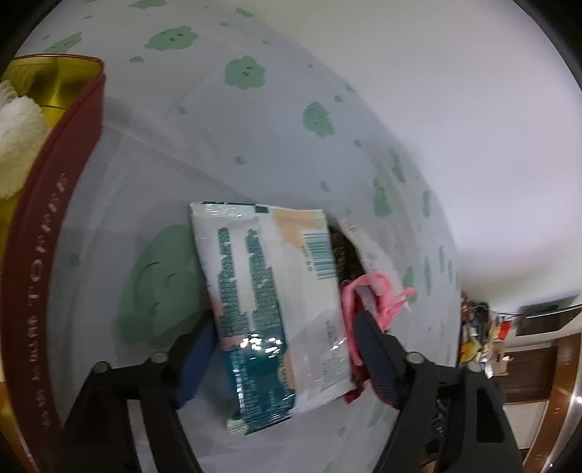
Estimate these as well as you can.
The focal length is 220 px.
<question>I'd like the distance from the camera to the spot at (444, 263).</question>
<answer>approx. 0.405 m</answer>
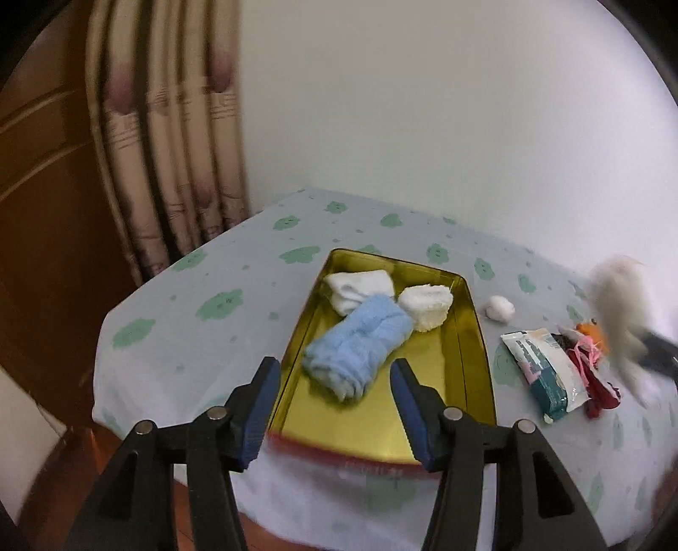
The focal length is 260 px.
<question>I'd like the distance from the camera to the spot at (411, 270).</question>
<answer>approx. 0.322 m</answer>
